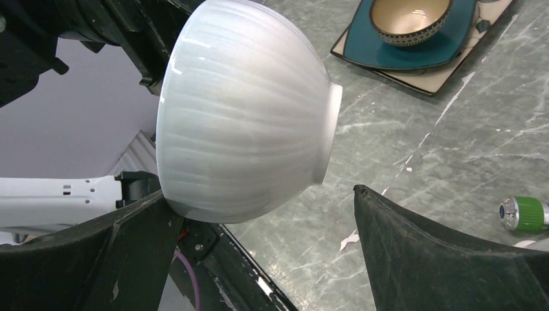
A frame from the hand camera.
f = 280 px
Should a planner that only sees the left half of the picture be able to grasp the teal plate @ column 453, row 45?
no

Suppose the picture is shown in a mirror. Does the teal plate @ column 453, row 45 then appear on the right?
no

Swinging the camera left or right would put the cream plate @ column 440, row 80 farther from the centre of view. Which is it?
left

